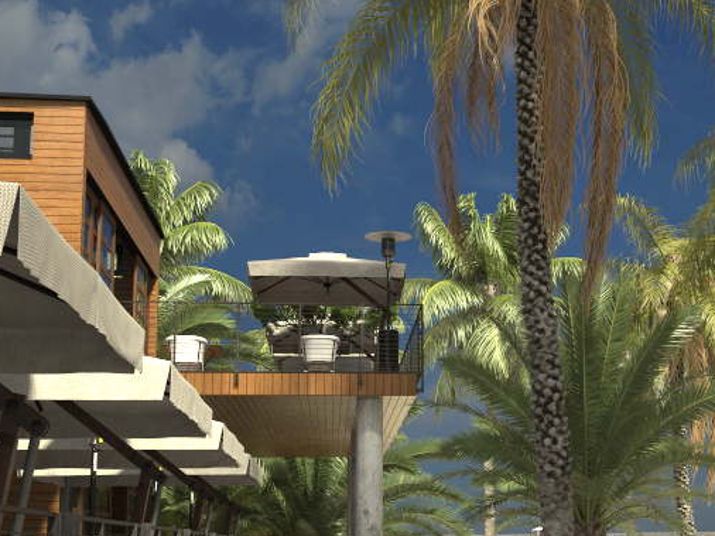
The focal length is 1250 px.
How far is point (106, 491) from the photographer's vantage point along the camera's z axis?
66.6ft

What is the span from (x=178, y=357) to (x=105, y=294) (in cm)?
1447

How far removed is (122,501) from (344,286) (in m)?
6.69

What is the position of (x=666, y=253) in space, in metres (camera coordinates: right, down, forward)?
(6.21, -0.30, 24.81)

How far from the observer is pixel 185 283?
3491 centimetres

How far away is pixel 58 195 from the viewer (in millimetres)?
17848

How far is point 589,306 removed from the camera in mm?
15373

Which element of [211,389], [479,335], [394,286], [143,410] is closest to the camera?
[143,410]

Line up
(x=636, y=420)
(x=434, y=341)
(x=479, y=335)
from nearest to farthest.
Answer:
(x=636, y=420) < (x=434, y=341) < (x=479, y=335)

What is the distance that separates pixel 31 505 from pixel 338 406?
15.0ft

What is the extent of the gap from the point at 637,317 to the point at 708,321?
113 inches

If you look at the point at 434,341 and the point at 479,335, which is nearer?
the point at 434,341

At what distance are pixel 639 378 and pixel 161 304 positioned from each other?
21.5 meters

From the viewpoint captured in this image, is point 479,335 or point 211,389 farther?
point 479,335

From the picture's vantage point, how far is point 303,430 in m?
22.6

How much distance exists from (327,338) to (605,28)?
233 inches

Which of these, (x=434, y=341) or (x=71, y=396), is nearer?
(x=71, y=396)

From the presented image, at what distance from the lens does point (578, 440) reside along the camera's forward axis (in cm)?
1540

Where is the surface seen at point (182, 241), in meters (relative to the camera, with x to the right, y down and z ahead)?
(-5.53, -0.82, 41.18)

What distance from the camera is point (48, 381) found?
272 inches

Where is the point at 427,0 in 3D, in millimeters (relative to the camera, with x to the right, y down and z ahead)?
(957, -3580, 17103)

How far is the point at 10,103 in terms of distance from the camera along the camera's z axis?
18.1 metres

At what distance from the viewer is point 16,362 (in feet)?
19.5
